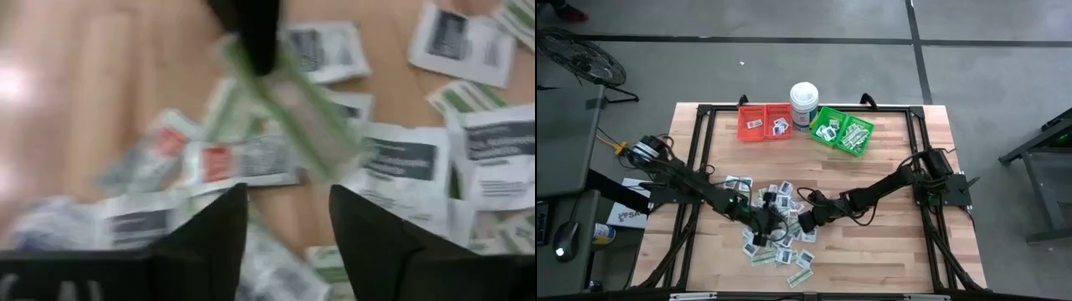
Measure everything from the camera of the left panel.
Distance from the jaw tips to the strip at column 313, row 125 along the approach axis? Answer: 5.4 centimeters
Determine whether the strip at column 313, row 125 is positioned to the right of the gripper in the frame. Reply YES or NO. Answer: YES
